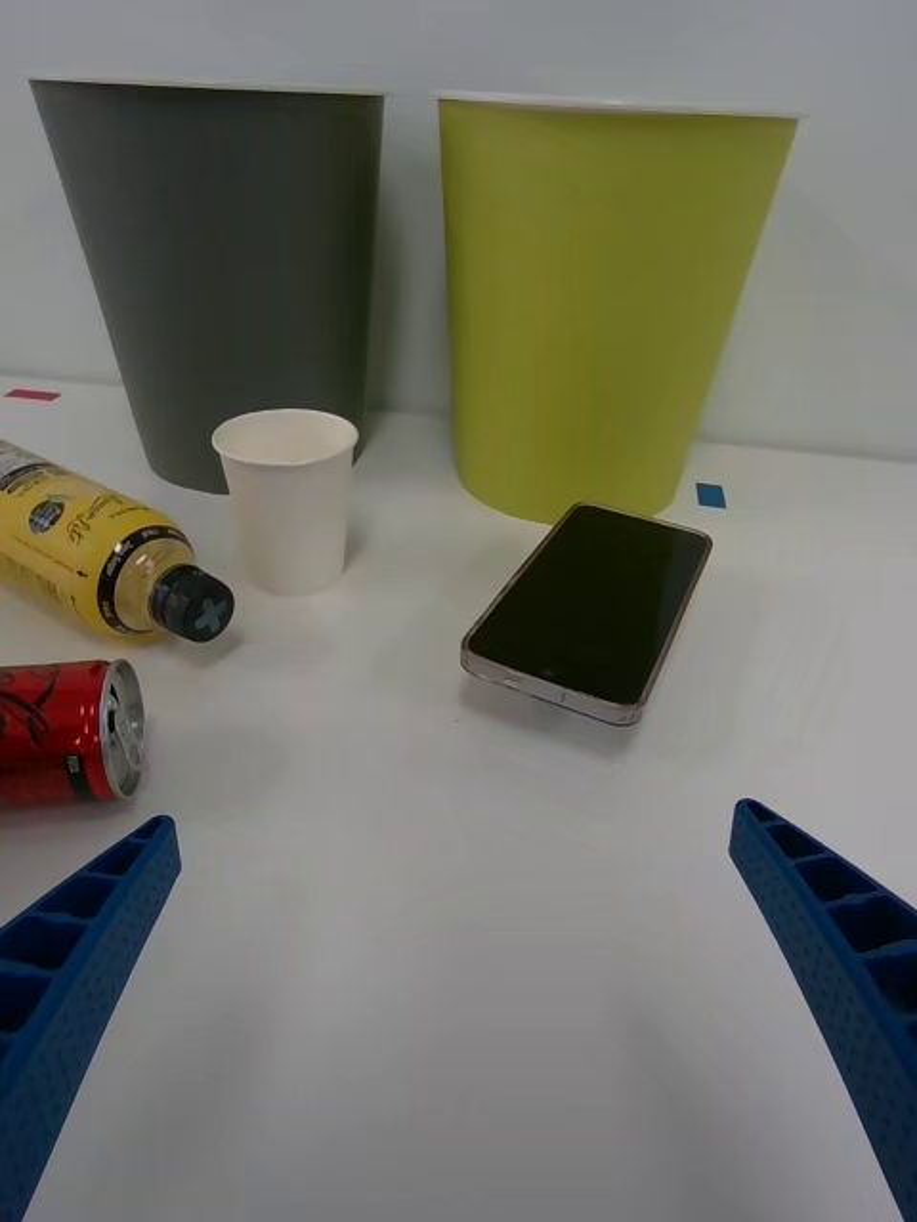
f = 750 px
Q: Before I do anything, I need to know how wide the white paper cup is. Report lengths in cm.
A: 6.1 centimeters
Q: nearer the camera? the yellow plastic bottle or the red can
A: the red can
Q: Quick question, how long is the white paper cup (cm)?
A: 10.0 centimeters
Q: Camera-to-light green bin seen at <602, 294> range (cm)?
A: 39.4 centimeters
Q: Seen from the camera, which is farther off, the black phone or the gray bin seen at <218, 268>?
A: the gray bin
